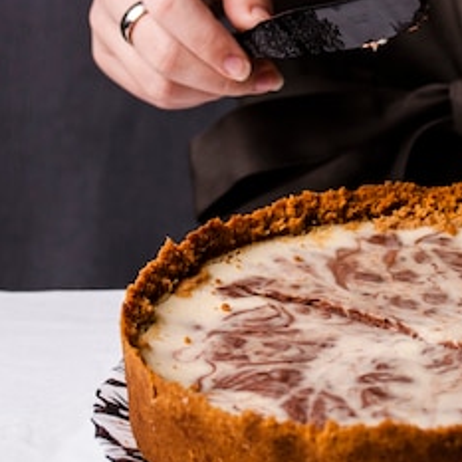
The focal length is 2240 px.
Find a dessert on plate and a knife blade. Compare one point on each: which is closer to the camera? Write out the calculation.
Dessert on plate: pixel (455, 355), depth ≈ 86.6 cm
Knife blade: pixel (338, 24), depth ≈ 102.1 cm
Depths: 86.6 < 102.1
Answer: dessert on plate
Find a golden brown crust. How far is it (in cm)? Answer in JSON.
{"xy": [461, 457], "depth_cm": 78.7}
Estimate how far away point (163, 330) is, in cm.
90.1
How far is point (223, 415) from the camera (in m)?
0.811
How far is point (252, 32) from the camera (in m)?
1.057
